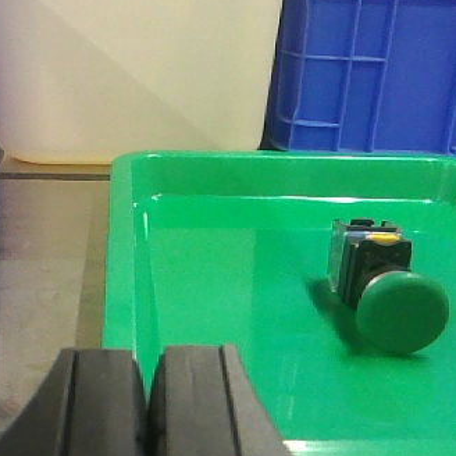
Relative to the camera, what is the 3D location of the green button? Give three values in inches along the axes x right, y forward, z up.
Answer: 4.2, 11.2, -1.4
